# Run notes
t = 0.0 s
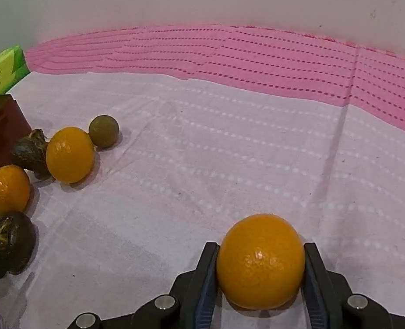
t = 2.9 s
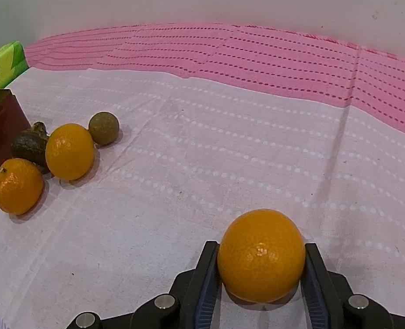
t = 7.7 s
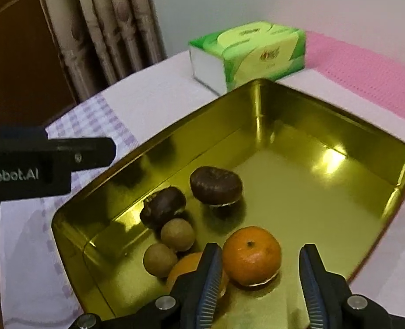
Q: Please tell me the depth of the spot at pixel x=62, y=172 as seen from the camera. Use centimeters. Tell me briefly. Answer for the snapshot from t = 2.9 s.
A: Estimated at 16.3 cm.
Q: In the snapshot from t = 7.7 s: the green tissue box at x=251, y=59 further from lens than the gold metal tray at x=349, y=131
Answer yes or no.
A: Yes.
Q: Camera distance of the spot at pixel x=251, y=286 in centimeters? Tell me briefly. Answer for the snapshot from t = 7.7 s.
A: Approximately 16.7 cm.
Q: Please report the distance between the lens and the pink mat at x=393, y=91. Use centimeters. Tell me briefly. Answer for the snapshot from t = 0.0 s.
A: About 19.4 cm.
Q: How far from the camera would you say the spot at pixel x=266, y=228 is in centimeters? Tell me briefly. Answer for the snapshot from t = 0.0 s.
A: 10.0 cm or so.
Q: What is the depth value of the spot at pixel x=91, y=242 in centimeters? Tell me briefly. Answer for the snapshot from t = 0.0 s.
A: Looks like 14.4 cm.
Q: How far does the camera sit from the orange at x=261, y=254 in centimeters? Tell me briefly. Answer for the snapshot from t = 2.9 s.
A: Estimated at 9.2 cm.
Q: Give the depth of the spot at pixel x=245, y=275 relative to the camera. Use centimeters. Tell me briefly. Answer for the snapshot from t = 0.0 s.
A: Somewhere near 9.0 cm.
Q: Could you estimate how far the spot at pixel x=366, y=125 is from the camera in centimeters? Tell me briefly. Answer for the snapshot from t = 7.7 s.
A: Its depth is about 18.5 cm.
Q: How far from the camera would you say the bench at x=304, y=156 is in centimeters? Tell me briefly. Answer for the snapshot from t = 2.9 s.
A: 16.0 cm or so.
